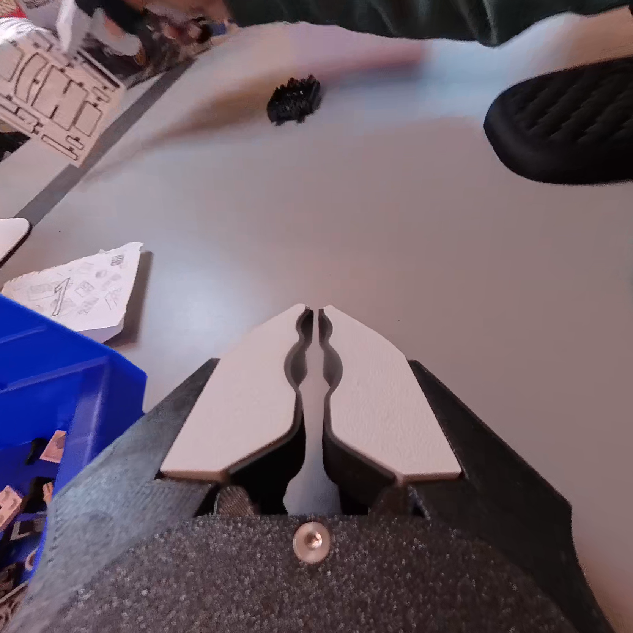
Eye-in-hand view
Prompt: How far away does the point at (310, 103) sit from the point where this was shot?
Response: 13.7 in

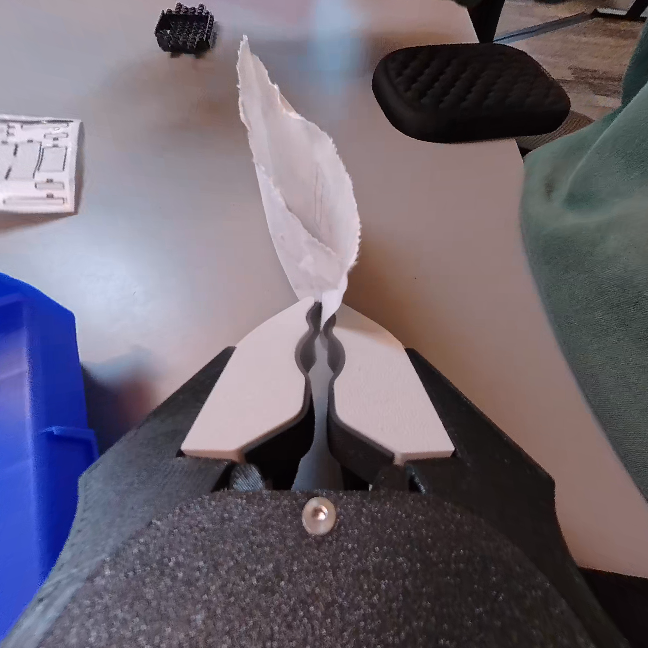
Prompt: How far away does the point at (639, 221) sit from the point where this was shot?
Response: 5.5 in

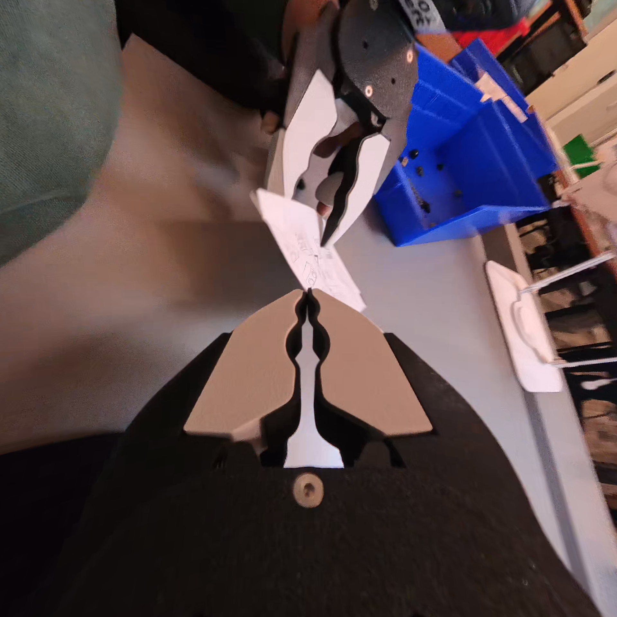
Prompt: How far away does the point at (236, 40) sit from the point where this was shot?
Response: 10.2 in

